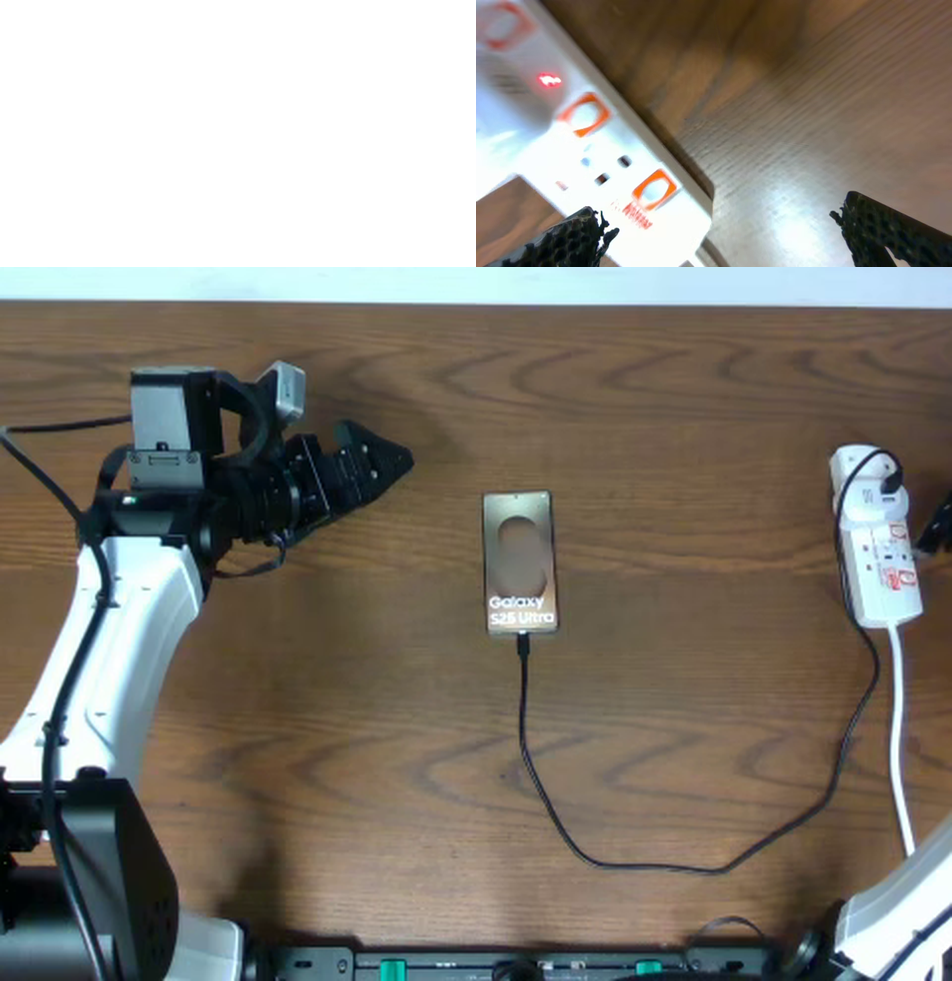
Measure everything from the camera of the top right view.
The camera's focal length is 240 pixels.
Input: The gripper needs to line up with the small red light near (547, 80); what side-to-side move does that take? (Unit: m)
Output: About 0.081 meters left, I think.
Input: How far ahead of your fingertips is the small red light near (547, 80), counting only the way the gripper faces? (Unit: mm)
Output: About 46 millimeters along the axis.
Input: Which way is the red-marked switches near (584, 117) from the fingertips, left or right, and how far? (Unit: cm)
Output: 6.6 centimeters left, roughly.
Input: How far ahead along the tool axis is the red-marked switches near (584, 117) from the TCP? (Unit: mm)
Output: It's 44 millimeters.
